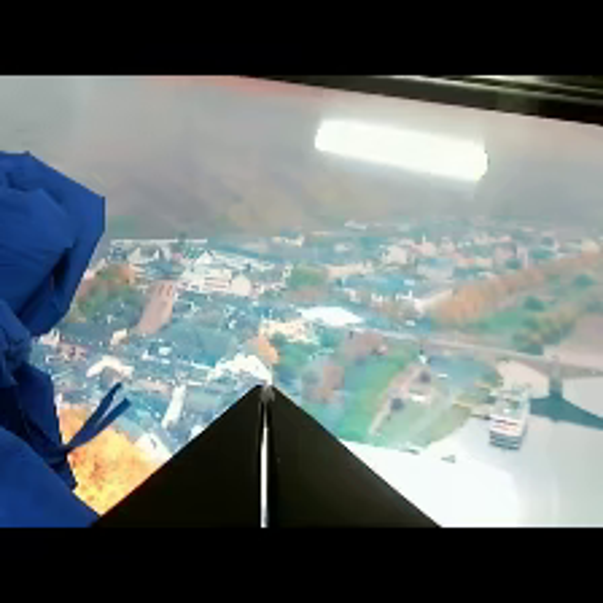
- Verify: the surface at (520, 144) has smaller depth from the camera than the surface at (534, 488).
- No.
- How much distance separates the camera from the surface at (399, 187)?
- Somewhere near 73.5 cm.
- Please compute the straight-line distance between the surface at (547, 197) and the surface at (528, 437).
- That's roughly 33.8 cm.
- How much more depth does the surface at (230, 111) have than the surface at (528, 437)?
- by 30.9 cm
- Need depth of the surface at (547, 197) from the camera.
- 72.1 cm, roughly.
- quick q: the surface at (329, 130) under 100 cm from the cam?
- Yes.
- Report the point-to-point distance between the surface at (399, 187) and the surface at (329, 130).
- It's about 13.6 cm.
